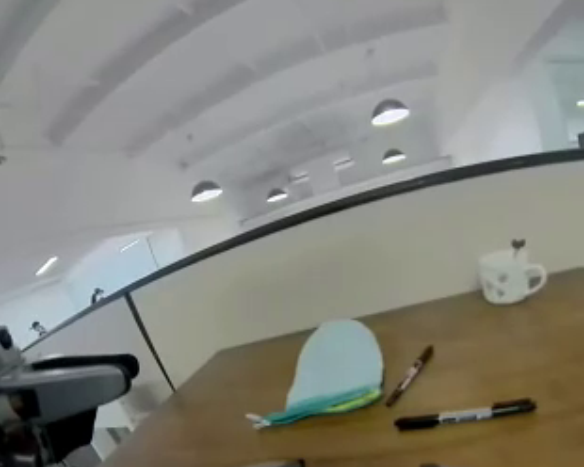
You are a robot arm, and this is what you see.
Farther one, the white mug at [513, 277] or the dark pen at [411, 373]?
white mug
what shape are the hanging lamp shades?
dome-shaped
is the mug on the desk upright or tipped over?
upright
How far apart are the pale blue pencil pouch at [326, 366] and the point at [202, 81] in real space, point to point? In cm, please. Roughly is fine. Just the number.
435
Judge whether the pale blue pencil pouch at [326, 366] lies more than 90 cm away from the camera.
No
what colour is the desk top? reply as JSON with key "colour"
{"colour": "brown"}
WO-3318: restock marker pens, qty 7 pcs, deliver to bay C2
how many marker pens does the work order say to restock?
7 pcs
